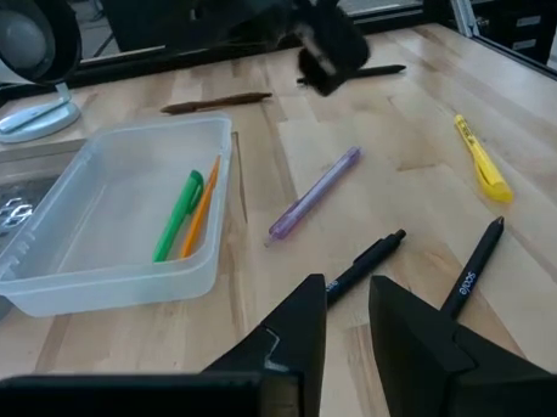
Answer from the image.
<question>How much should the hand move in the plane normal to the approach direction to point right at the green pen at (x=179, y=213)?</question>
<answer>Left: 0.119 m / down: 0.048 m.</answer>
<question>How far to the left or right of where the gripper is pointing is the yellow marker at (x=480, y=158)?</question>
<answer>Right: 0.135 m.</answer>
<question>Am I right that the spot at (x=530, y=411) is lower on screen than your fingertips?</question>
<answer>Yes.</answer>
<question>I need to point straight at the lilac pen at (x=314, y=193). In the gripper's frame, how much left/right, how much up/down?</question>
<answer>Left: 0.008 m / down: 0.035 m.</answer>
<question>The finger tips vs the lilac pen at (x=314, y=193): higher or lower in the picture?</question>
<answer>Lower.</answer>
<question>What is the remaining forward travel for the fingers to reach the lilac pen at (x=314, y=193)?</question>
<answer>0.221 m.</answer>
